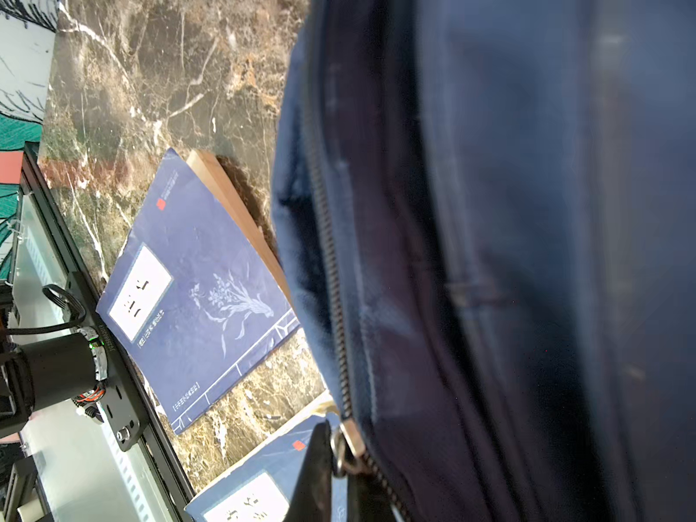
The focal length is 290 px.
**Question:** The surface at (115, 270) — depth?
**Answer:** around 231 millimetres

**Question:** what depth is the surface at (41, 212) at
**Answer:** around 393 millimetres

**Question:** Is the surface at (279, 86) located more distant from the camera compared to the surface at (129, 426)? Answer yes or no.
**Answer:** no

**Question:** Which object, the surface at (84, 433) or the surface at (195, 134), has more distance to the camera?
**Answer:** the surface at (84, 433)

**Question:** Estimate depth: the surface at (0, 322).
**Answer:** around 534 millimetres

**Question:** Taking depth into account, what's the distance between the surface at (129, 426) and the surface at (84, 433)?
**Answer:** around 170 millimetres

